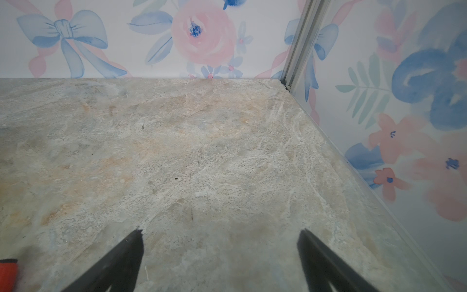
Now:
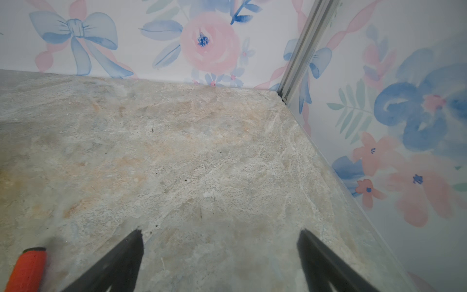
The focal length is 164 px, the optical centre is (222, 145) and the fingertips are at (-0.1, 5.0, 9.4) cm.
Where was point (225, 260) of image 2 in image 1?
[218, 267]
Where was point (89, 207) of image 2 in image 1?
[70, 212]
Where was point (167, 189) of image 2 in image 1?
[156, 189]
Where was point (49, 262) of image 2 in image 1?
[22, 275]
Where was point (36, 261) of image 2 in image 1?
[3, 275]
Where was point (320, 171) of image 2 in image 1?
[330, 161]
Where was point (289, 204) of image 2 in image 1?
[294, 200]
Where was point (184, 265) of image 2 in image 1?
[170, 274]
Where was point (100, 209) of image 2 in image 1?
[81, 214]
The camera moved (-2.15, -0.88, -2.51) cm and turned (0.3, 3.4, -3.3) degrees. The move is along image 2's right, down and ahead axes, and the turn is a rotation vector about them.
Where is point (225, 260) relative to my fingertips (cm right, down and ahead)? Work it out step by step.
In image 1: (218, 267)
Lens distortion: small
Without the rotation = (218, 267) rotated by (-0.3, -3.4, 3.3) degrees = (201, 268)
Disparity in x = 201 - 225 = -24 px
Pixels from centre = 201 - 222 = -21 px
Depth = (focal length · move right - pixels from centre · move ahead) / disparity = (164 · (-2.15) - (-21) · (-2.51)) / (-24) = (-352.6 - 52.71) / (-24) = -405.31 / (-24) = 16.9 cm
Right of the camera ≈ 0.3 cm
Down from the camera ≈ 11.1 cm
Offset = (right, down, depth) - fingertips = (0.3, 11.1, 16.9) - (-0.1, 5.0, 9.4) = (0.4, 6.1, 7.5) cm
Would closing now pinch that exact spot? no
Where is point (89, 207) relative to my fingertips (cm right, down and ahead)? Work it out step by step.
In image 1: (70, 212)
Lens distortion: small
Without the rotation = (70, 212) rotated by (-0.3, -3.4, 3.3) degrees = (47, 207)
Disparity in x = 47 - 89 = -42 px
Pixels from centre = 47 - 222 = -175 px
Depth = (focal length · move right - pixels from centre · move ahead) / disparity = (164 · (-2.15) - (-175) · (-2.51)) / (-42) = (-352.6 - 439.25) / (-42) = -791.85 / (-42) = 18.9 cm
Right of the camera ≈ -15.3 cm
Down from the camera ≈ 6.8 cm
Offset = (right, down, depth) - fingertips = (-15.3, 6.8, 18.9) - (-0.1, 5.0, 9.4) = (-15.2, 1.8, 9.5) cm
Would closing now pinch that exact spot? no
